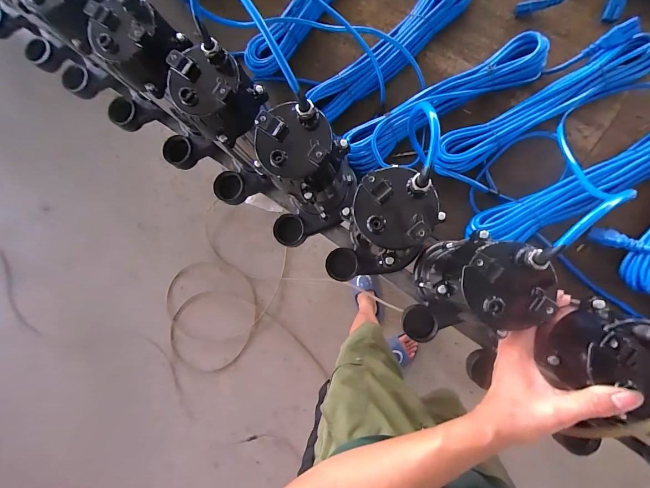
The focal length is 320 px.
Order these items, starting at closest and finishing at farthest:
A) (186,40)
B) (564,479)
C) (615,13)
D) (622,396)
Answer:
1. (622,396)
2. (186,40)
3. (615,13)
4. (564,479)

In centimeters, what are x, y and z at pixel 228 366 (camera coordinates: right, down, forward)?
(-42.4, 53.5, 139.0)

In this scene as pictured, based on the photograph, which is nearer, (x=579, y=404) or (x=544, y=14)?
(x=579, y=404)

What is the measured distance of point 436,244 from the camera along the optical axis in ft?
1.667

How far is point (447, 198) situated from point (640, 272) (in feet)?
0.931

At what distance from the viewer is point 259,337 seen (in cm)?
137.6

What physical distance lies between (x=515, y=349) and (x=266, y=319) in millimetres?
1158

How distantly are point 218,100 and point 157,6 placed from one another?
0.471 metres

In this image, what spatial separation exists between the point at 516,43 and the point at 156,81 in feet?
1.707

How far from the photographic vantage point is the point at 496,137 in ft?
1.587

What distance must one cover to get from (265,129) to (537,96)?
425 mm

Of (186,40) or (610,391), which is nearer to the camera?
(610,391)

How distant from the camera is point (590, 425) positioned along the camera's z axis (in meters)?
0.308

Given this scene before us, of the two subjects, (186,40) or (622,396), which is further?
(186,40)

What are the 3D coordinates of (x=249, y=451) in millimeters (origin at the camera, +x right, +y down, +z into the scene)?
(-319, 874, 1340)

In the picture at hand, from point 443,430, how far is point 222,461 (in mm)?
1380

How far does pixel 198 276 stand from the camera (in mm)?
1398

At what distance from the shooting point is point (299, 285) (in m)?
1.403

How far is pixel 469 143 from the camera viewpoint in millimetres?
492

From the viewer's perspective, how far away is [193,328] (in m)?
1.416

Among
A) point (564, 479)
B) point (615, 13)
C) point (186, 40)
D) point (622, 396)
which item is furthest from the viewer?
point (564, 479)

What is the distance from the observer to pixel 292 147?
362mm

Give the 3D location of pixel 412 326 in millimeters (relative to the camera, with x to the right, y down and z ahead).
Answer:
(136, 128, 492)
